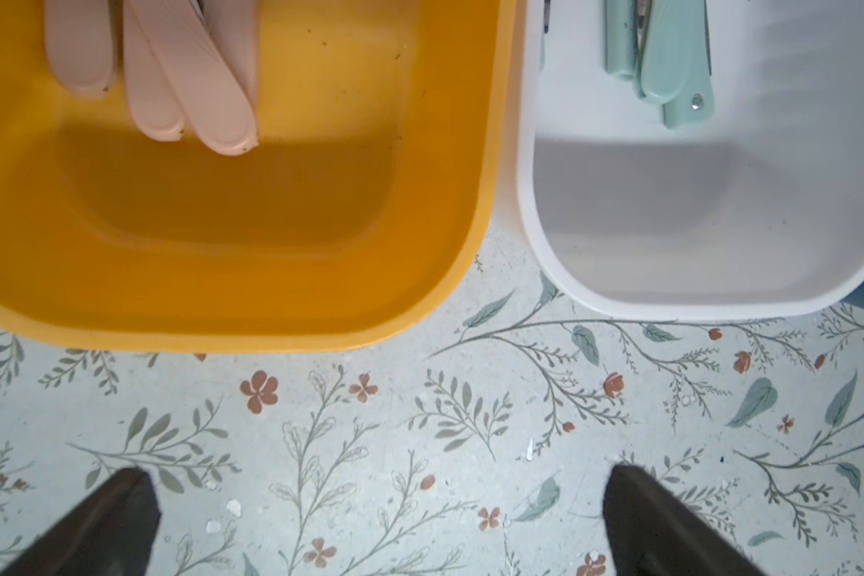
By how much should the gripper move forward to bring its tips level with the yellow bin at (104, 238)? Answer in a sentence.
Moving straight along its axis, the tool tip reaches the level of the yellow bin after 102 mm.
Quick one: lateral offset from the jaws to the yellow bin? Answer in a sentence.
The lateral move that lines the hand up with the yellow bin is 110 mm to the left.
